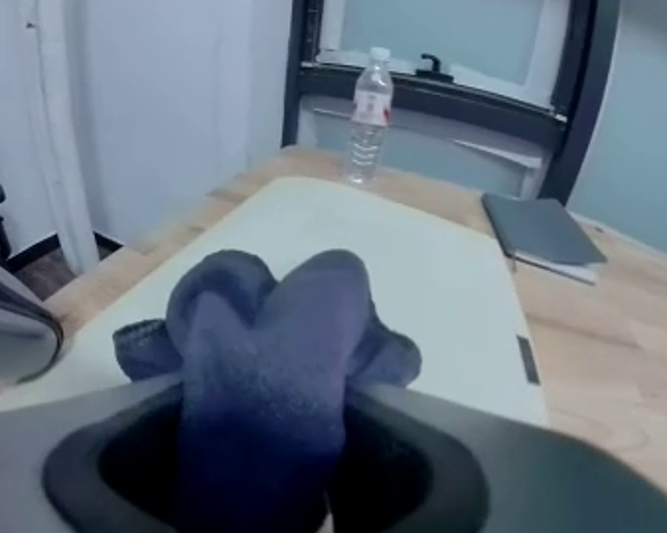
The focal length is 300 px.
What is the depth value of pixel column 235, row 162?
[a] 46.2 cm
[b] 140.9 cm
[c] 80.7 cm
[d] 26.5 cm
c

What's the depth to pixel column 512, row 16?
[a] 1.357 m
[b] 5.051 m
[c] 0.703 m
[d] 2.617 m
c

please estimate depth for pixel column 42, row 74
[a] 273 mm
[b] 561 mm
b

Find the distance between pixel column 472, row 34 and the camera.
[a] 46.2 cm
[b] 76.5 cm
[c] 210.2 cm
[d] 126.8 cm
b

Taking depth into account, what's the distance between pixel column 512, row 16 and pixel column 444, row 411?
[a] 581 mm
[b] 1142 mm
b

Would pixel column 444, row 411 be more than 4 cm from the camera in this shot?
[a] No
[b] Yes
b

